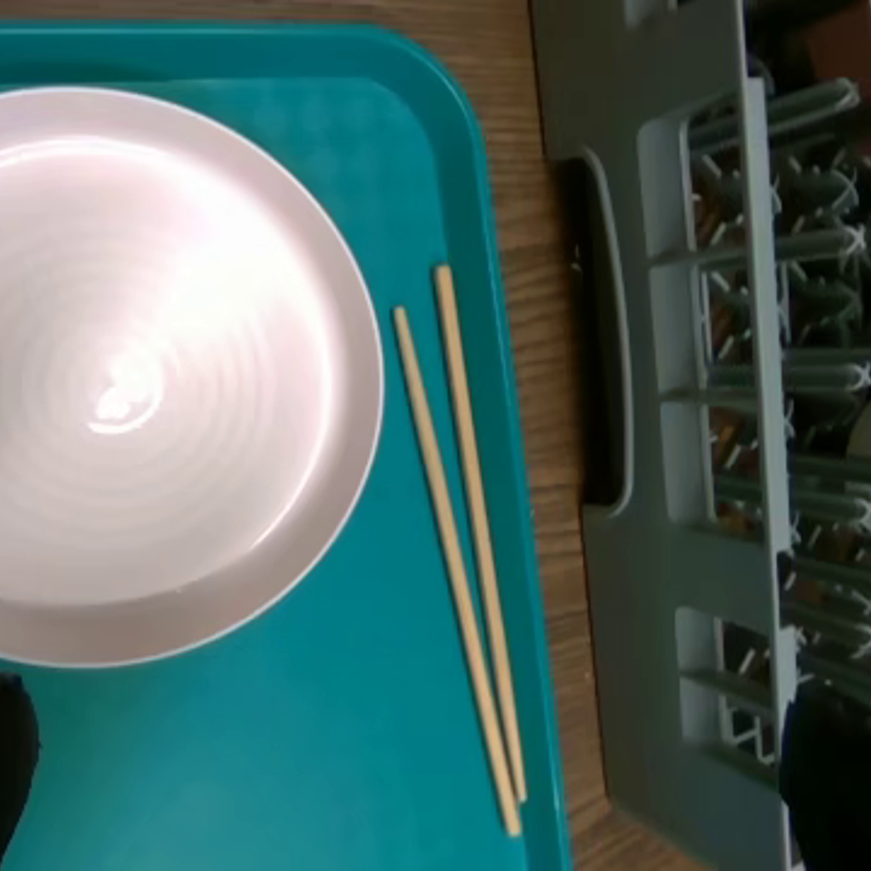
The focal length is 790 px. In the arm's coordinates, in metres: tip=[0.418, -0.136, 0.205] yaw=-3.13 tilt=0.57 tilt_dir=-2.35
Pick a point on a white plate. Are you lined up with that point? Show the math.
White plate: at (73, 347)
Where the gripper would land: (171, 498)
Gap right in the image ≈ -0.031 m
Gap up in the image ≈ 0.052 m
Image right, in the arm's axes = (cos(yaw), sin(yaw)) = (cos(-3.13), sin(-3.13)) = (-1.000, -0.012)
Image up, in the arm's axes = (-sin(yaw), cos(yaw)) = (0.012, -1.000)
Move = gap right · image right + gap up · image up = -0.031 · (-1.000, -0.012) + 0.052 · (0.012, -1.000) = (0.032, -0.052) m
New position = tip + move = (0.418, -0.136) + (0.032, -0.052) = (0.450, -0.188) m
Length of the move = √(0.032² + (-0.052)²) = 0.061 m
Lined up (within 0.02 m)? 0.061 ≥ 0.02, so no
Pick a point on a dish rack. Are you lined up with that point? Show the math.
Dish rack: at (724, 494)
Where the gripper would land: (171, 498)
Gap right in the image ≈ 0.192 m
Gap up in the image ≈ 0.000 m
Image right, in the arm's axes = (cos(yaw), sin(yaw)) = (cos(-3.13), sin(-3.13)) = (-1.000, -0.012)
Image up, in the arm's axes = (-sin(yaw), cos(yaw)) = (0.012, -1.000)
Move = gap right · image right + gap up · image up = 0.192 · (-1.000, -0.012) + 0.000 · (0.012, -1.000) = (-0.192, -0.002) m
New position = tip + move = (0.418, -0.136) + (-0.192, -0.002) = (0.226, -0.138) m
Length of the move = √((-0.192)² + (-0.002)²) = 0.192 m
Lined up (within 0.02 m)? 0.192 ≥ 0.02, so no
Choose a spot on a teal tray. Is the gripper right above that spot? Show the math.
Teal tray: at (277, 751)
Where the gripper would land: (171, 498)
Gap right in the image ≈ 0.039 m
Gap up in the image ≈ -0.102 m
Image right, in the arm's axes = (cos(yaw), sin(yaw)) = (cos(-3.13), sin(-3.13)) = (-1.000, -0.012)
Image up, in the arm's axes = (-sin(yaw), cos(yaw)) = (0.012, -1.000)
Move = gap right · image right + gap up · image up = 0.039 · (-1.000, -0.012) + (-0.102) · (0.012, -1.000) = (-0.040, 0.102) m
New position = tip + move = (0.418, -0.136) + (-0.040, 0.102) = (0.378, -0.034) m
Length of the move = √((-0.040)² + 0.102²) = 0.110 m
Lined up (within 0.02 m)? 0.110 ≥ 0.02, so no
